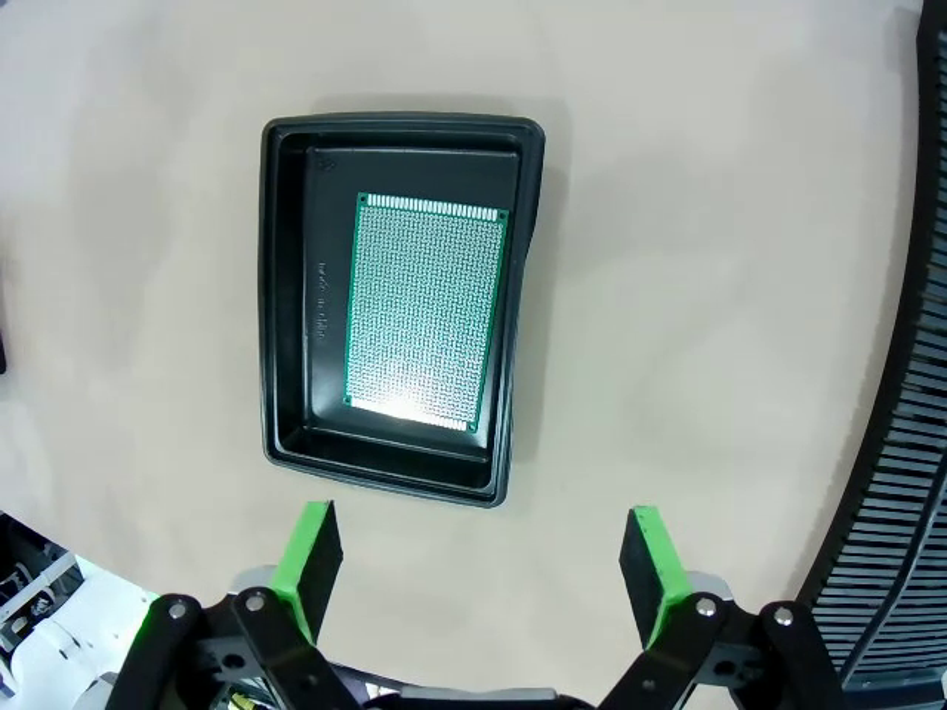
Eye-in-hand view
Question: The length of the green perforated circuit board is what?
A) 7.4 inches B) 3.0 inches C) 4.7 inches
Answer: C

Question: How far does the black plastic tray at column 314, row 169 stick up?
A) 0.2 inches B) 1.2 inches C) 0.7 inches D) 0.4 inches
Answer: B

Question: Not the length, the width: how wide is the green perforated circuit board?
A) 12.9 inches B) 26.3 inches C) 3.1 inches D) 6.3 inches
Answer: C

